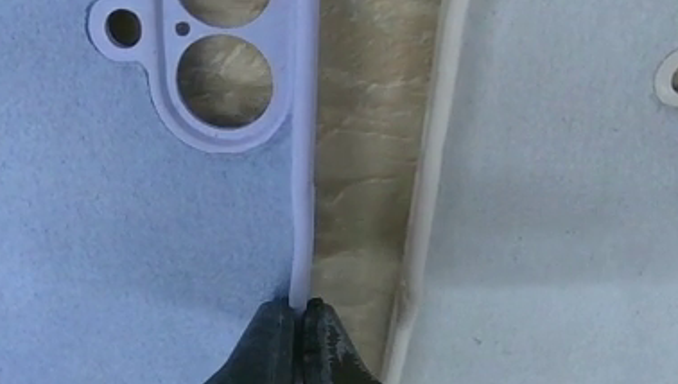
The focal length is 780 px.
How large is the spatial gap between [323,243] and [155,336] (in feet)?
0.136

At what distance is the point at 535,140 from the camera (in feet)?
0.472

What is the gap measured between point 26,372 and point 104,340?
0.022m

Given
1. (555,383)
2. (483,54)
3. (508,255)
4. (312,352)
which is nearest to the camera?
(312,352)

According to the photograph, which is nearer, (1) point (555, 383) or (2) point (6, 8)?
(2) point (6, 8)

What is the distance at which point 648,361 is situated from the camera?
6.85 inches

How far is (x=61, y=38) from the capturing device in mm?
132

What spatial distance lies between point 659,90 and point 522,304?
52 millimetres

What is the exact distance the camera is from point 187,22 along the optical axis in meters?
0.129

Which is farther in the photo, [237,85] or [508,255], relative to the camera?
[508,255]

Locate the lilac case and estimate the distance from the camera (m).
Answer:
(72, 162), 0.143 m

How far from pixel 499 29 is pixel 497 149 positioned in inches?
0.92

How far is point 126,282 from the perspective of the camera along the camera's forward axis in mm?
157

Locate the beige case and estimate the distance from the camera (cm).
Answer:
[628, 198], 15.1 cm

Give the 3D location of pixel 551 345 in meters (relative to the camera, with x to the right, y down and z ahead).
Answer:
(0.047, 0.034, 0.172)

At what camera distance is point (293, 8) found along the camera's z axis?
0.405 feet

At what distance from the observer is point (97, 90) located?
0.136m

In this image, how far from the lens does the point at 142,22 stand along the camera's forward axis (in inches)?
5.07

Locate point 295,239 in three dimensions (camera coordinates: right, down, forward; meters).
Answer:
(-0.008, 0.009, 0.144)
